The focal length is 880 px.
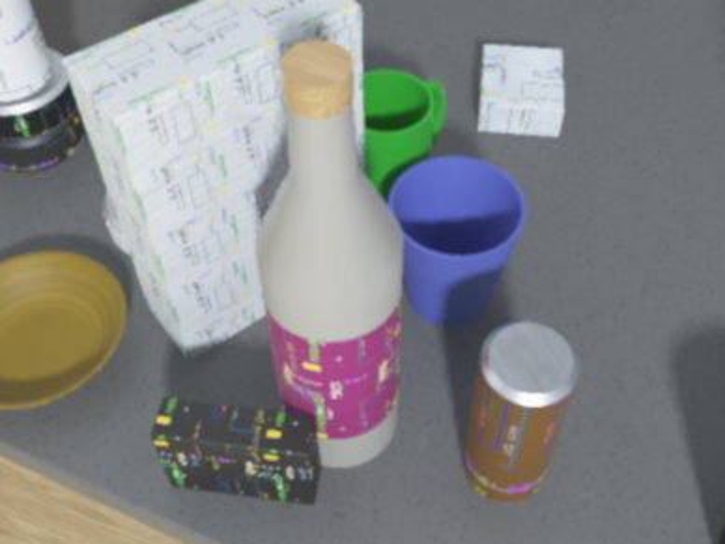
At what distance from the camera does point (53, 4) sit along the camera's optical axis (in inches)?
34.75

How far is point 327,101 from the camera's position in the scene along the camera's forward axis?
359mm

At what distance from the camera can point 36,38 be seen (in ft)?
2.21

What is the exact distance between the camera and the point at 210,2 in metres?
0.50

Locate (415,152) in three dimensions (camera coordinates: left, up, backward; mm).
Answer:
(-38, 86, -630)

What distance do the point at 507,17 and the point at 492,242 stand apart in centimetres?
32.3

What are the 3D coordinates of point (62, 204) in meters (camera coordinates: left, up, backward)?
(0.242, 0.055, -0.720)

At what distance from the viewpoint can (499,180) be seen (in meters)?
0.61

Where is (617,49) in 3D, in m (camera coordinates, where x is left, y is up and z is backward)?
(-0.244, 0.213, -0.831)

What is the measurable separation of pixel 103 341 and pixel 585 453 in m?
0.34

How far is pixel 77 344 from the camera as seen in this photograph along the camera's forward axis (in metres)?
0.63

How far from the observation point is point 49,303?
655mm

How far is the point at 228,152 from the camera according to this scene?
1.684 ft

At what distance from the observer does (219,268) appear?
0.58 meters
